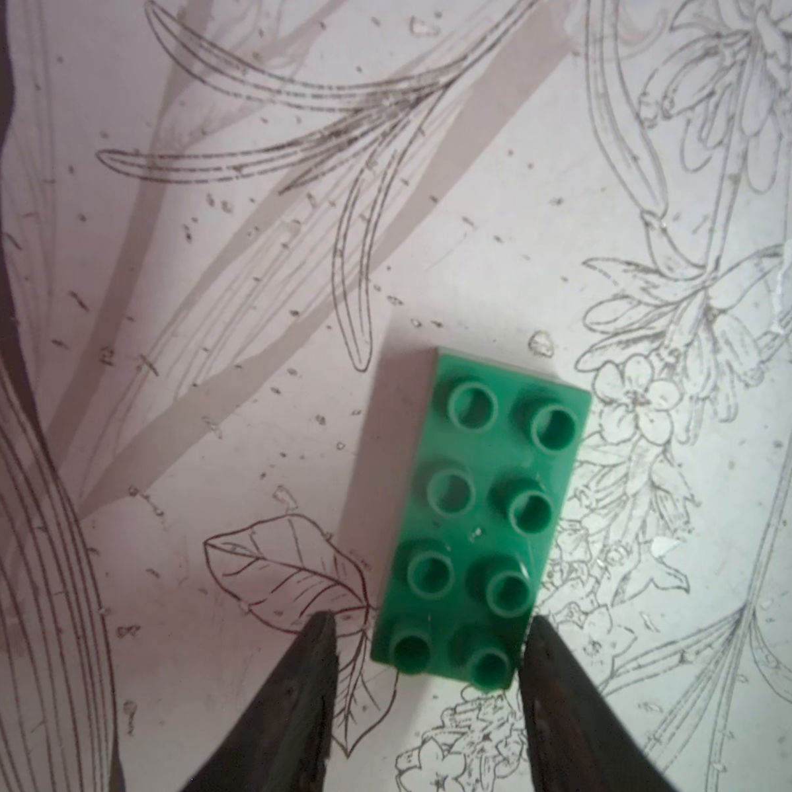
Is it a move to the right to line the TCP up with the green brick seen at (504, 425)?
Yes.

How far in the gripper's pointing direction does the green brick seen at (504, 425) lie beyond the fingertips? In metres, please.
Estimated 0.014 m.

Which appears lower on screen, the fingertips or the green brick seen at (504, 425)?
In the image, the fingertips appear lower than the green brick seen at (504, 425).

